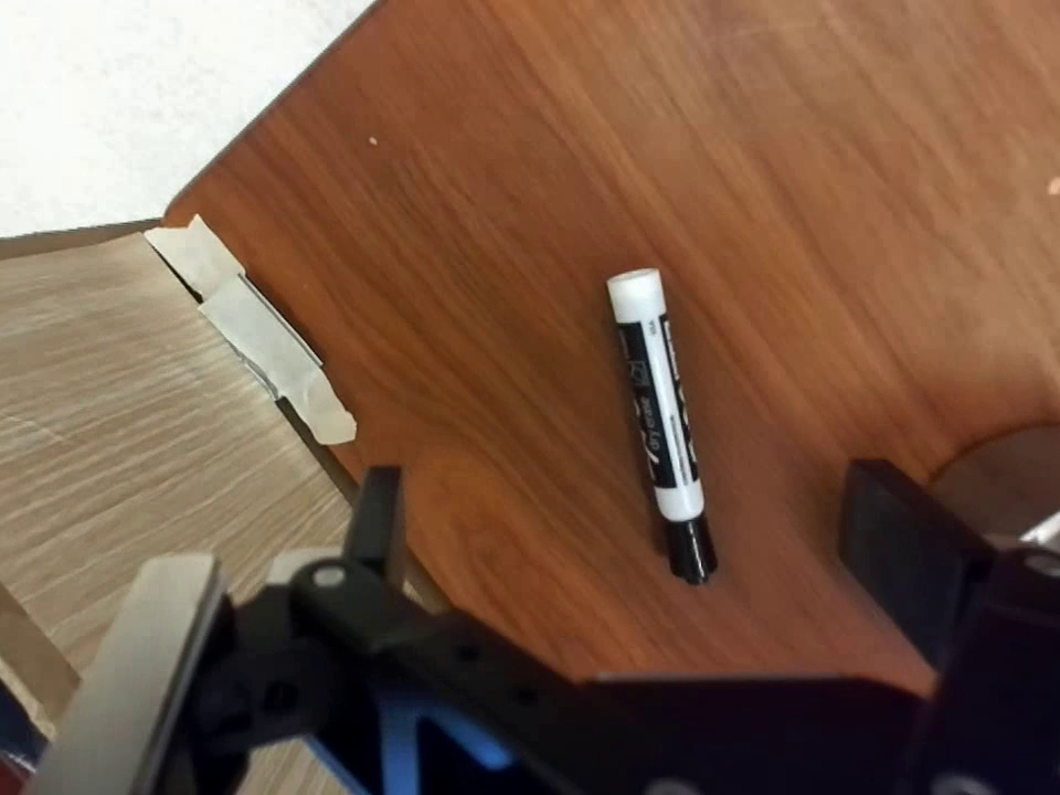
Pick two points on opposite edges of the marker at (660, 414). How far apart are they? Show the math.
True size ≈ 12.2 cm
Edge pixels: (632, 272), (694, 583)
Size in the image = √((694 − 632)² + (583 − 272)²) = 317 px
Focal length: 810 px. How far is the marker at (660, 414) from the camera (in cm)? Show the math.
Depth = focal length × true size / size in the image = 810 × 12.2 / 317 = 31.2 cm
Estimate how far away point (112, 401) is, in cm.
27.8
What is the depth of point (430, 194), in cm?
30.9
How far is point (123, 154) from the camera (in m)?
1.188
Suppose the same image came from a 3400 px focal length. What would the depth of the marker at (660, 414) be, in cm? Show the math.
Depth = focal length × true size / size in the image = 3400 × 12.2 / 317 = 130.9 cm
